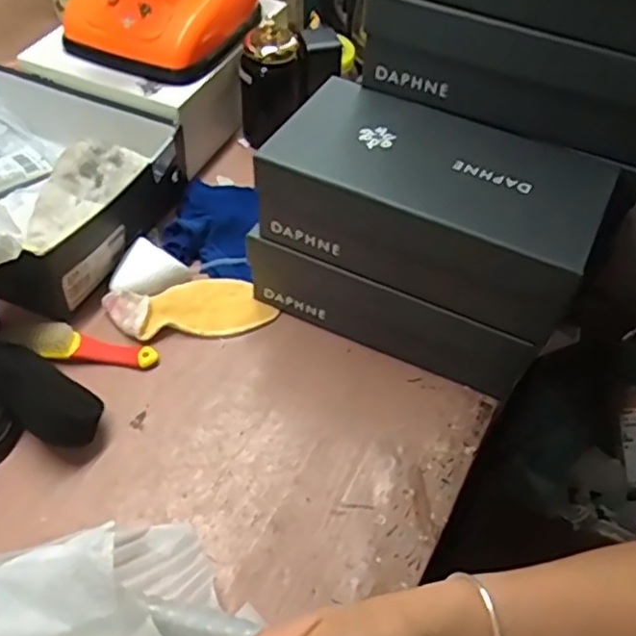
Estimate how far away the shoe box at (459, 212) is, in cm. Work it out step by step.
Edge pixels: (257, 152), (584, 274)
Physical size ≈ 33.2 cm
Size in pixels = √((584 - 257)² + (274 - 152)²) = 349 px
Focal length ≈ 690 px
Distance from the camera = focal length × physical size / size in pixels = 690 × 33.2 / 349 = 65.6 cm
